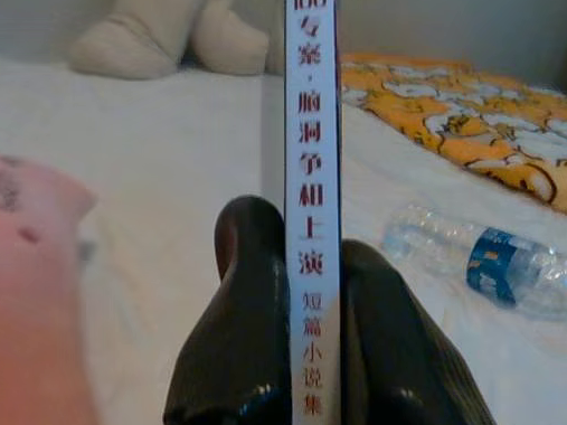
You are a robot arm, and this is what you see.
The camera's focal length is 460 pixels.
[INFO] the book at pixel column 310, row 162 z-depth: 3 inches
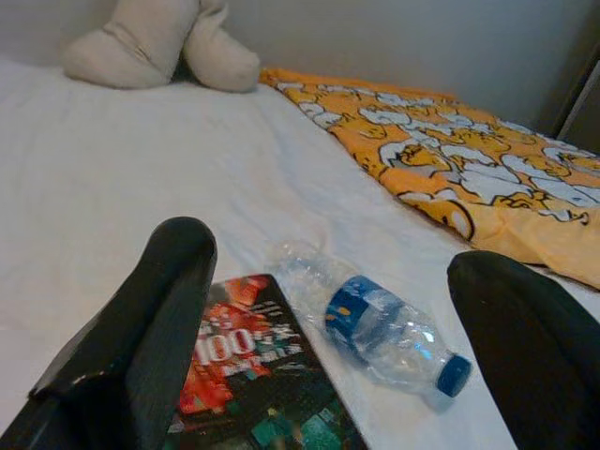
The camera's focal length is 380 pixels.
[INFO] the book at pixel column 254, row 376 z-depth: 11 inches
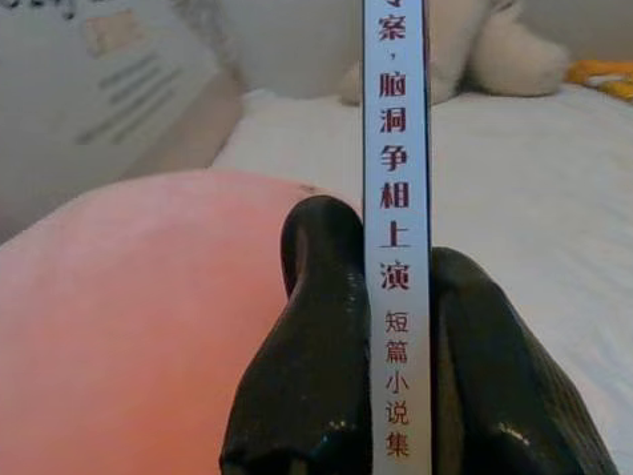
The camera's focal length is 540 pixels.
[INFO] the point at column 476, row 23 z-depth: 42 inches
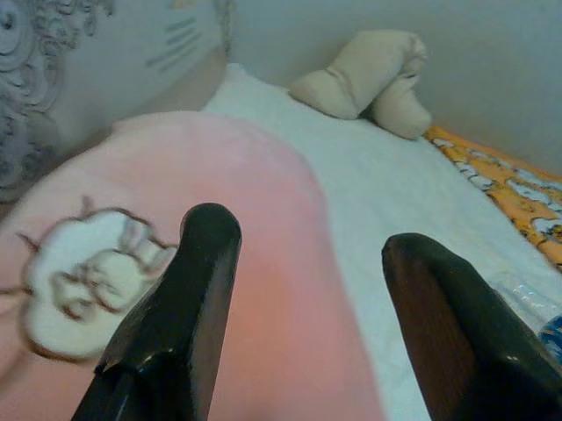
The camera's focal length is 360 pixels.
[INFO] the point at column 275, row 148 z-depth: 14 inches
